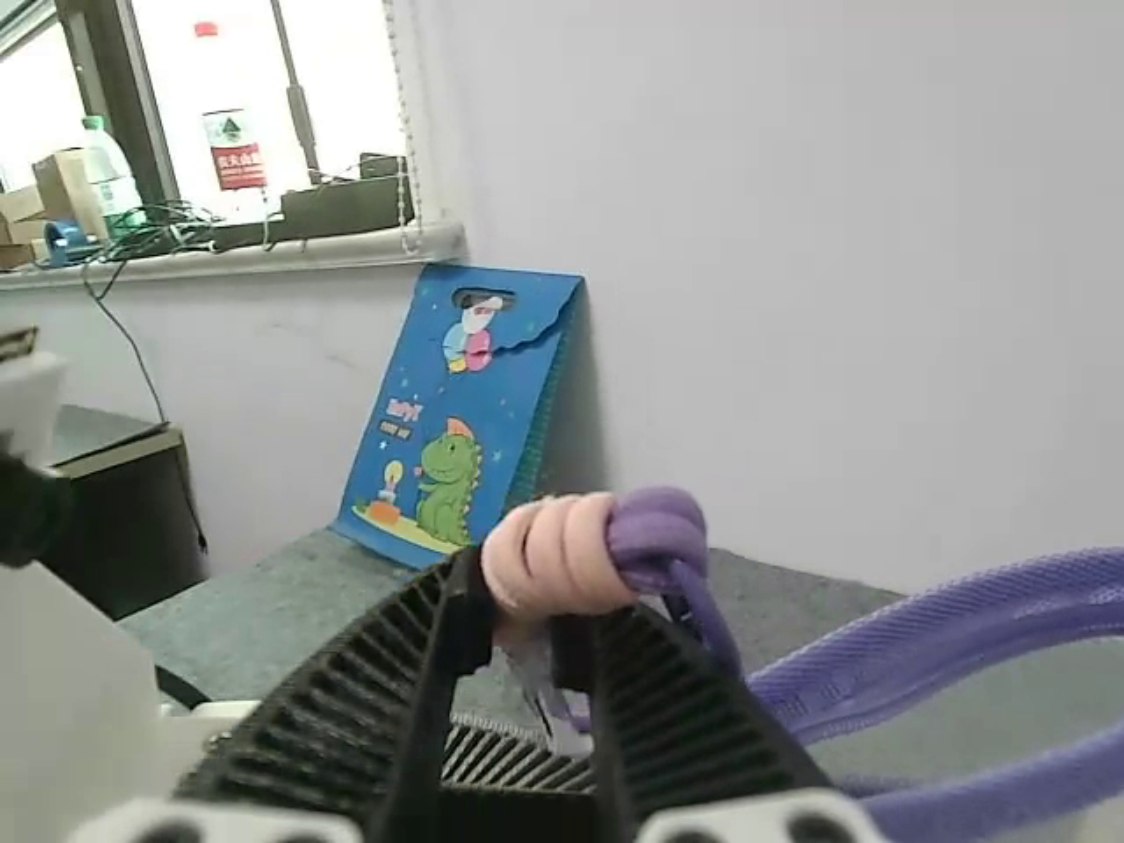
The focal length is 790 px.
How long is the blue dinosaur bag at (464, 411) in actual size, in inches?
10.3 in
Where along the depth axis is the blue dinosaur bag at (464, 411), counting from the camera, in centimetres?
66.2 cm
